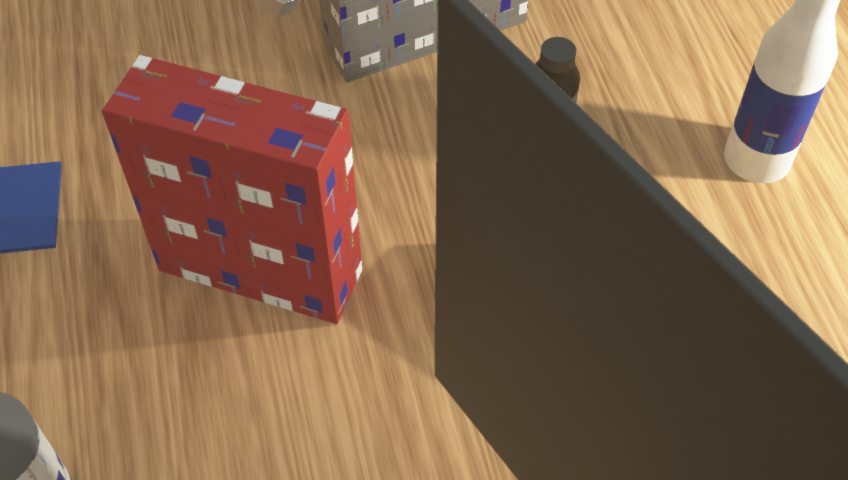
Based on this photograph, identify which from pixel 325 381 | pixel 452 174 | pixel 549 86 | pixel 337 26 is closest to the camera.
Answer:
pixel 549 86

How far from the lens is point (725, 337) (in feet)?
1.445

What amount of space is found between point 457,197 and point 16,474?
1.170ft

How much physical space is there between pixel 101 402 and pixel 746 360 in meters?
0.583

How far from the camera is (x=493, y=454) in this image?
0.847 metres

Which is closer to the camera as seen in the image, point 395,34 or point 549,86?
point 549,86

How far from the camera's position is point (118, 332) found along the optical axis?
90.9 centimetres

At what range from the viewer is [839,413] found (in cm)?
40.0

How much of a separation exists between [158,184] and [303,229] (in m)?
0.116

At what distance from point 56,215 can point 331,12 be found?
30.3cm

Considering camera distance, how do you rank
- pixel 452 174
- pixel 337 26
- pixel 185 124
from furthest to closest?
1. pixel 337 26
2. pixel 185 124
3. pixel 452 174

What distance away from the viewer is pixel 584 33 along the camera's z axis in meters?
1.101

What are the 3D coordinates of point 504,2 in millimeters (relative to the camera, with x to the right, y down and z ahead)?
(77, -228, 1074)

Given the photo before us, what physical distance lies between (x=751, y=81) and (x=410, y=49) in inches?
12.62

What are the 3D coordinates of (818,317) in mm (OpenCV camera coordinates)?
(323, 63, 915)

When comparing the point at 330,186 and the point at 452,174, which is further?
the point at 330,186

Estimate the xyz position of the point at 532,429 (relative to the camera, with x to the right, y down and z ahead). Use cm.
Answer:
(6.6, 11.6, 68.3)

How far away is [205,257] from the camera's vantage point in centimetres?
89.6

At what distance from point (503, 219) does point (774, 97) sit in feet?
1.426

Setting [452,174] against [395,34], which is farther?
[395,34]

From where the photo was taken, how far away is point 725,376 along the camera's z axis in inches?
17.93

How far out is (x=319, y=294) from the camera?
2.892 feet

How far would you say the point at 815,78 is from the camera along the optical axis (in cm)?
88.5
